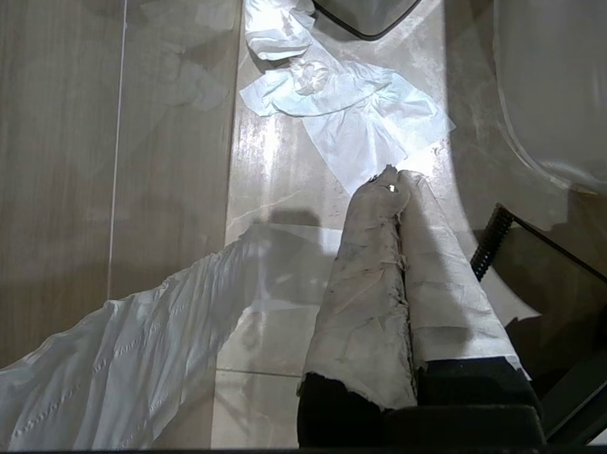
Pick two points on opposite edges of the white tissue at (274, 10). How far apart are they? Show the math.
Actual size ≈ 8.7 cm
Edge pixels: (244, 10), (313, 10)
Size in the image = 313 − 244 = 69 px
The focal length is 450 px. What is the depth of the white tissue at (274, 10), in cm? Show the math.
Depth = focal length × actual size / size in the image = 450 × 8.7 / 69 = 56.7 cm
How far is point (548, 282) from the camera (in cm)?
59.5
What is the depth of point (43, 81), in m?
0.236
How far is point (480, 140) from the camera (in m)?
0.599
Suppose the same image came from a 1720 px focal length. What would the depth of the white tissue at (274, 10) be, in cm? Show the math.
Depth = focal length × actual size / size in the image = 1720 × 8.7 / 69 = 216.9 cm
